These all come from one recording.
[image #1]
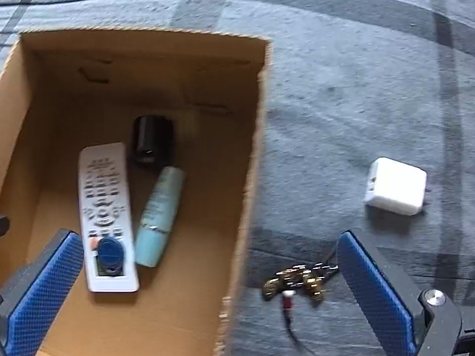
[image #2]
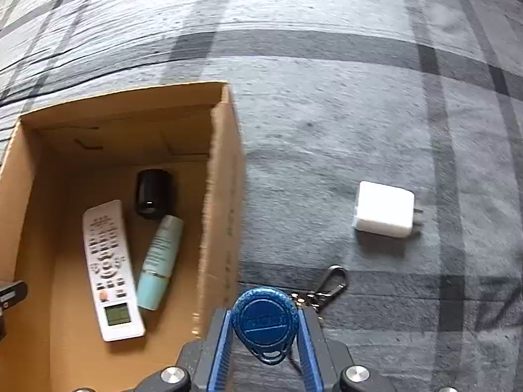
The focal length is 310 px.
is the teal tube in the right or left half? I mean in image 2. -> left
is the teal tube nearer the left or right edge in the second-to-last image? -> left
